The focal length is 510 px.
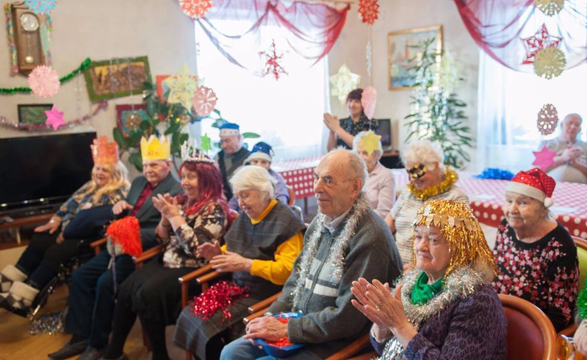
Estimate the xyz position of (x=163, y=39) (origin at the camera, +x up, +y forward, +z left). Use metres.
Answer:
(1.51, 5.51, 1.39)

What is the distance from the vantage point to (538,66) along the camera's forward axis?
3.44m

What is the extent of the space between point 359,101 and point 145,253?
2450 mm

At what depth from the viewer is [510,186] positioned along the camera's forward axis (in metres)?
2.32

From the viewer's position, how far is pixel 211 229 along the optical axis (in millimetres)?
2964

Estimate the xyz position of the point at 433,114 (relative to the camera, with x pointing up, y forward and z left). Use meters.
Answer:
(0.82, 6.42, -1.74)

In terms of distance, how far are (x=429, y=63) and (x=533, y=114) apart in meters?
1.39

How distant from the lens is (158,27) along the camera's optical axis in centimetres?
545

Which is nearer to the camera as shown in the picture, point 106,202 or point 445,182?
point 445,182

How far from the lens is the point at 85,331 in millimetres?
3373

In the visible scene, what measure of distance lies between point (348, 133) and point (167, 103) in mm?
1951

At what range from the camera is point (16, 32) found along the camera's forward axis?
4.64 metres

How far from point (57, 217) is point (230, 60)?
2.67 m

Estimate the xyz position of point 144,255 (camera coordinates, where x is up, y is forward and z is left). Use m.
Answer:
(-0.48, 3.26, 0.94)

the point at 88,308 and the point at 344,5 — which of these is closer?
the point at 88,308

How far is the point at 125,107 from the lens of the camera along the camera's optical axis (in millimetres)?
5341

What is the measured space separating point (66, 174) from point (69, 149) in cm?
23

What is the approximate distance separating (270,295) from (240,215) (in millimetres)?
477

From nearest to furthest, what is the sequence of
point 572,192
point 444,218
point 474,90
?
point 444,218
point 572,192
point 474,90

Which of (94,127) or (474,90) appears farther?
(474,90)

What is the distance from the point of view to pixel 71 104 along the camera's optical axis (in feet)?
16.5

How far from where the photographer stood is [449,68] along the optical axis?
6234 mm

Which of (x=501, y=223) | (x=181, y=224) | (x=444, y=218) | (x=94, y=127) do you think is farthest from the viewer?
(x=94, y=127)
